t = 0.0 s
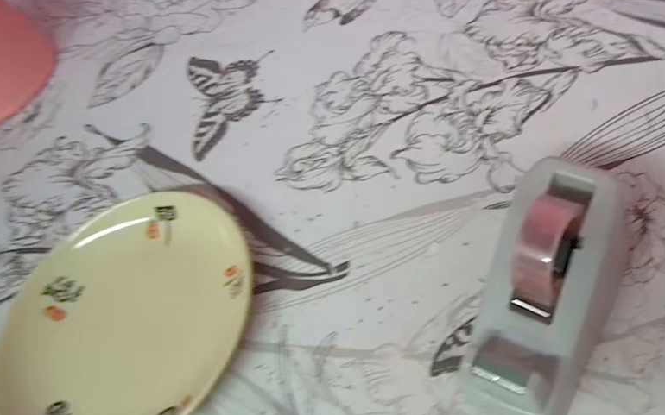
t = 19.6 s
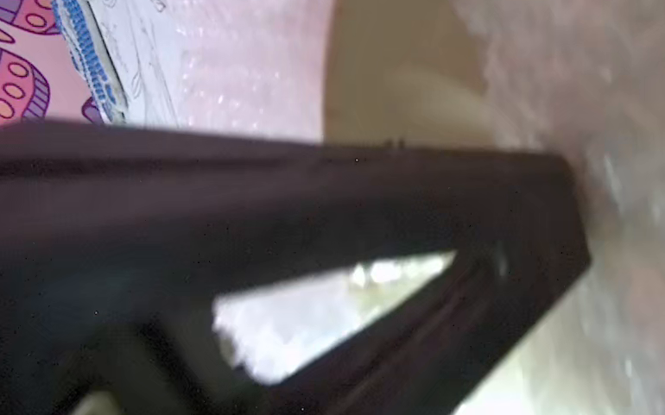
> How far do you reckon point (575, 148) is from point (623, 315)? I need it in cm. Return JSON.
{"estimate_cm": 2.7}
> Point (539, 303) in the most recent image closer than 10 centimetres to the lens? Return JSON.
{"estimate": true}
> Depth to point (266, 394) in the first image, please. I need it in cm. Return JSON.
{"estimate_cm": 33.8}
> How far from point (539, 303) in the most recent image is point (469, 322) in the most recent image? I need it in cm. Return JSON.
{"estimate_cm": 1.1}
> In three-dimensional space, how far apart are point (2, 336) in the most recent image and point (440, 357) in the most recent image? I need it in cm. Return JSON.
{"estimate_cm": 4.5}
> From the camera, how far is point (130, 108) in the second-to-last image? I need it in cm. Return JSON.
{"estimate_cm": 49.7}
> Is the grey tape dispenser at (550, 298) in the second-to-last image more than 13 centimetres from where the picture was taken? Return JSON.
{"estimate": true}
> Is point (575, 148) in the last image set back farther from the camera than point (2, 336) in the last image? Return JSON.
{"estimate": true}
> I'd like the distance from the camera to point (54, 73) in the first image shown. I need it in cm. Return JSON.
{"estimate_cm": 55.2}
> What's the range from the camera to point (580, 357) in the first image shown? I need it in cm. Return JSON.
{"estimate_cm": 25.6}
